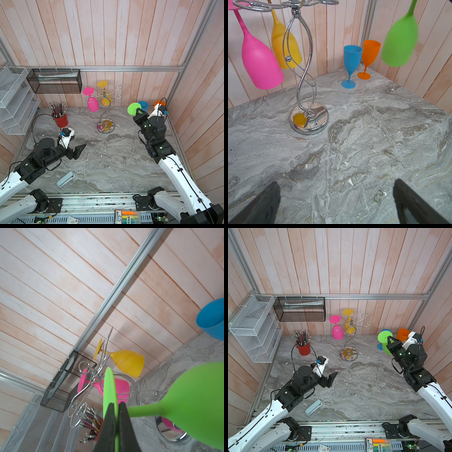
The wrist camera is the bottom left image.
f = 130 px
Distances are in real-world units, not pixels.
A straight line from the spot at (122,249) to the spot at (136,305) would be 18.7 cm long.
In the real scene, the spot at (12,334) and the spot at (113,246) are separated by 60.2 cm, point to point.
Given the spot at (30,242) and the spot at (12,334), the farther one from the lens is the spot at (12,334).
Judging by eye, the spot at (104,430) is 6.8 cm from the camera.
